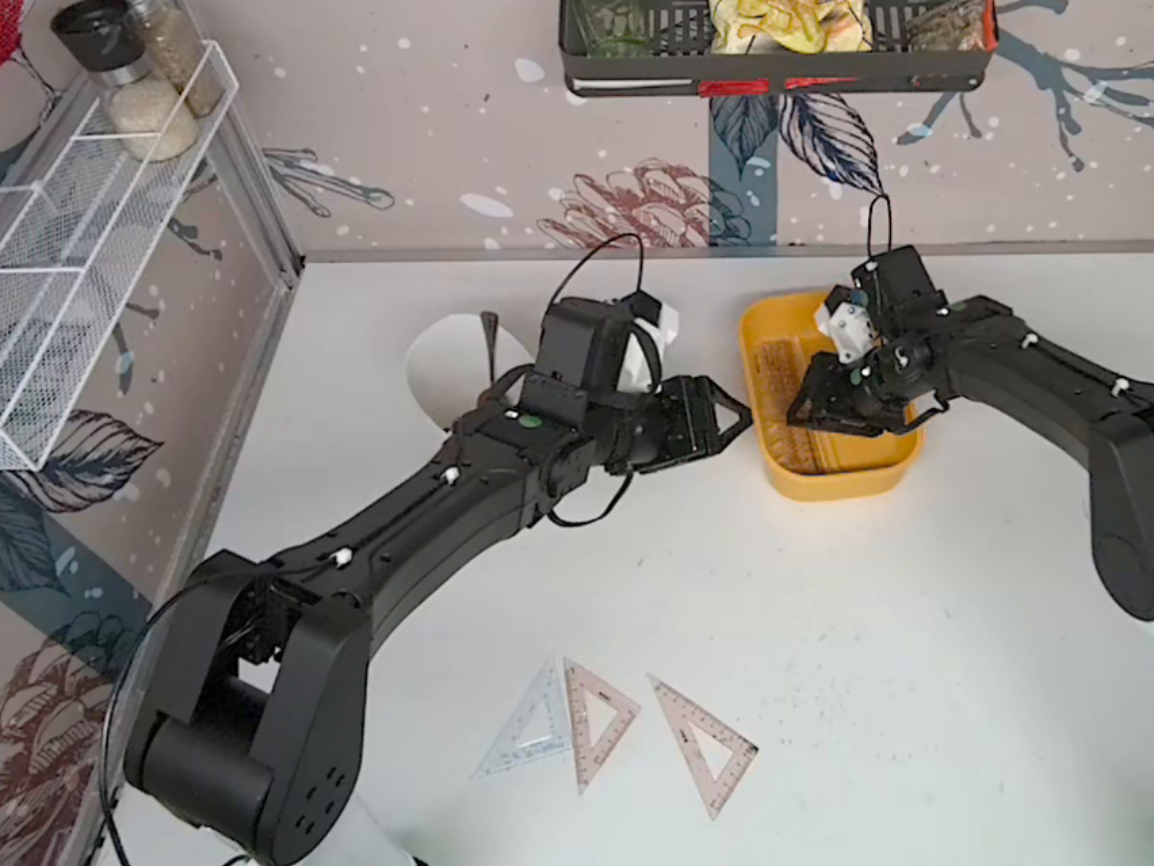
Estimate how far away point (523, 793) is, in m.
0.839
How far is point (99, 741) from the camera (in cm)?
90.4
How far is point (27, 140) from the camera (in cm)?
82.7
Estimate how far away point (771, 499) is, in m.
1.001
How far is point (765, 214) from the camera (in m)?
1.243
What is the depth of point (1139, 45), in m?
1.087
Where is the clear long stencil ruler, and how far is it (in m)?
(776, 713), 0.868 m
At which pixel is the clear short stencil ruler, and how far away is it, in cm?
(1011, 781), 83.5 cm
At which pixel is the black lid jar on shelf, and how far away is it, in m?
(106, 34), 0.785 m
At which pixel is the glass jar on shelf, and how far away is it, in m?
(175, 45), 0.863 m
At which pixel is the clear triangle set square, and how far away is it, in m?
(512, 752), 0.850 m
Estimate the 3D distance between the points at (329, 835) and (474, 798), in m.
0.375
